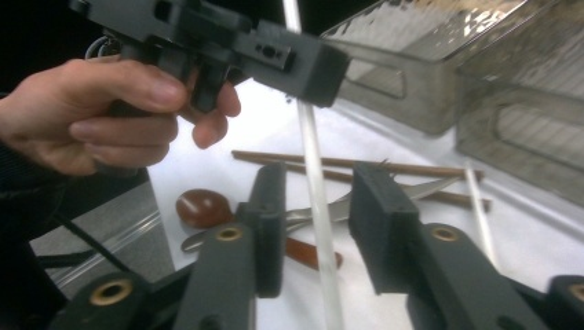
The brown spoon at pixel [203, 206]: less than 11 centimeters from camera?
no
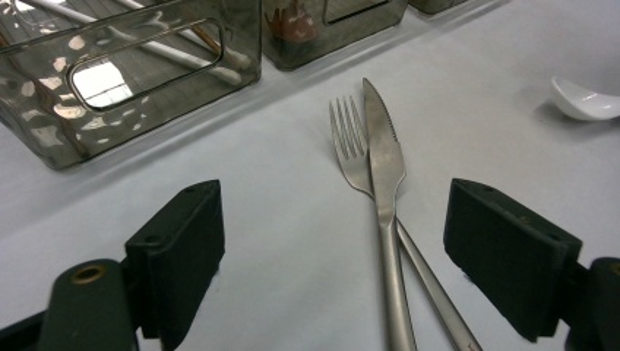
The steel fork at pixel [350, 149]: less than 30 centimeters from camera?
yes
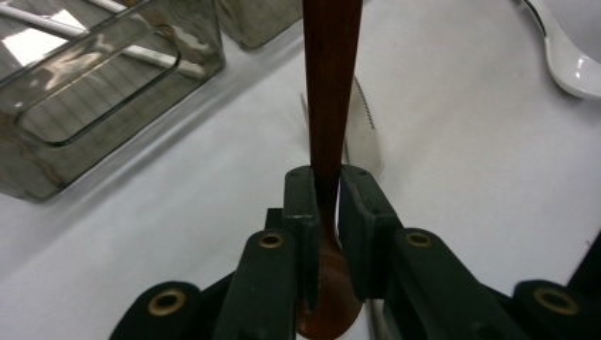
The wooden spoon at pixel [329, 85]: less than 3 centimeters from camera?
no
